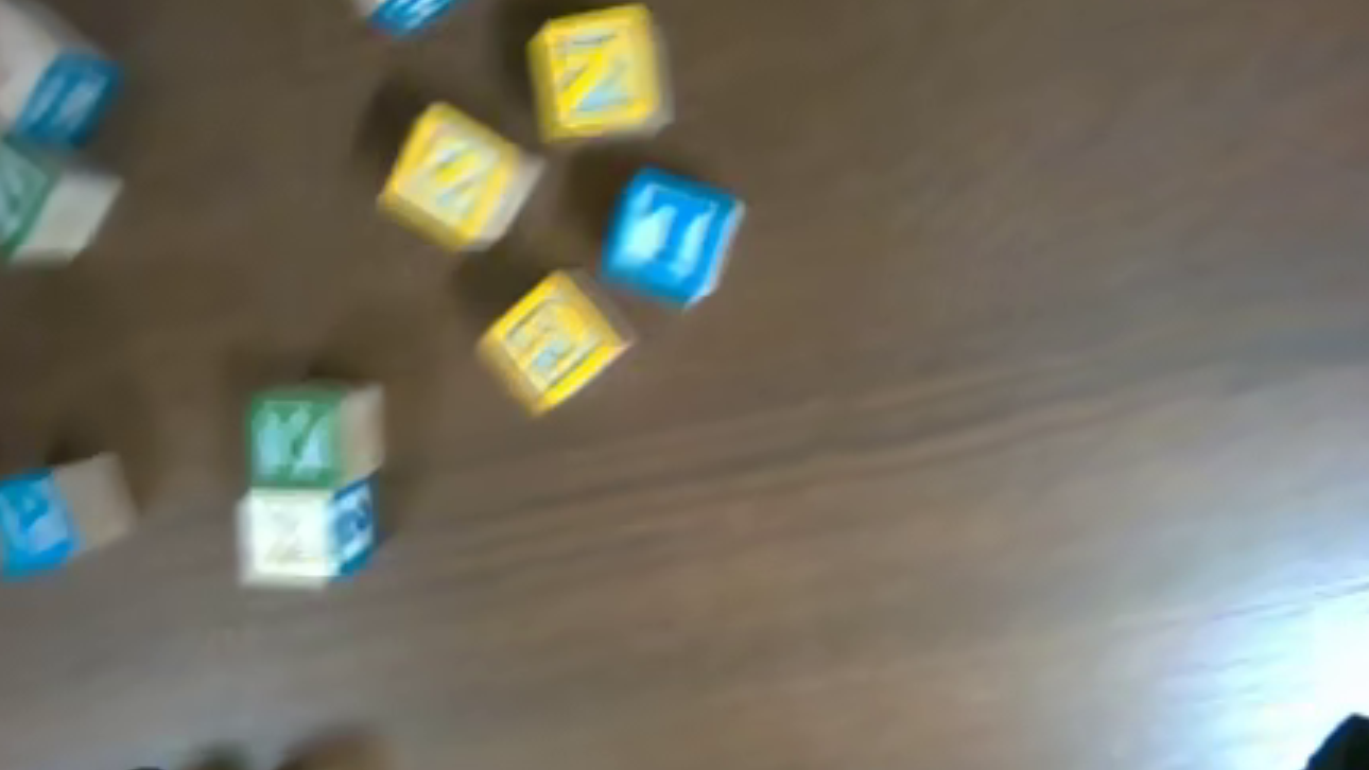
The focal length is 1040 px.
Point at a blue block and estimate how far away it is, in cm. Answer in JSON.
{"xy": [679, 217], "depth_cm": 30.5}
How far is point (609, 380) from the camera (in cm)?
34.8
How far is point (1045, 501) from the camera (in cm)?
33.7
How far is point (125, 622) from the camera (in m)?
0.390
